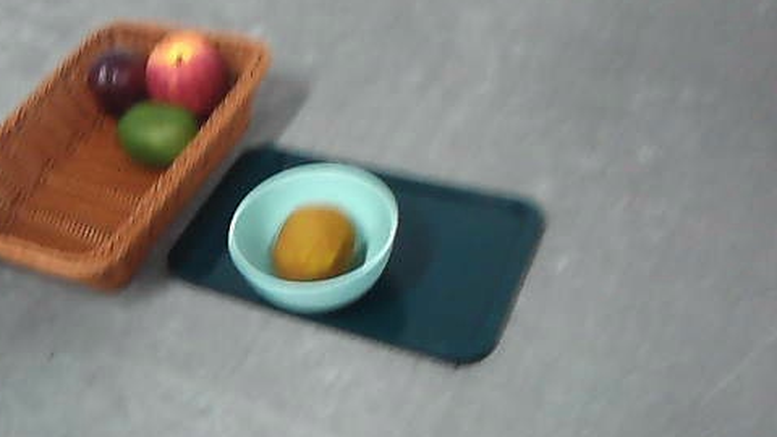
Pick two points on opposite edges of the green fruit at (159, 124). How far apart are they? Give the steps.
Real size ≈ 5.6 cm
Opposite edges: (132, 156), (176, 106)
Size in pixels = √((176 - 132)² + (156 - 106)²) = 67 px
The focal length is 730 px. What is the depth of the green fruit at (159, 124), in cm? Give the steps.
Depth = focal length × real size / size in pixels = 730 × 5.6 / 67 = 61.0 cm
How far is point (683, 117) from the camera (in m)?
0.60
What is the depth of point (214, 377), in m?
0.52
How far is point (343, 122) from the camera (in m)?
0.67
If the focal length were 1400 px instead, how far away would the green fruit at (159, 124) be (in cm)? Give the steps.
Depth = focal length × real size / size in pixels = 1400 × 5.6 / 67 = 117.0 cm
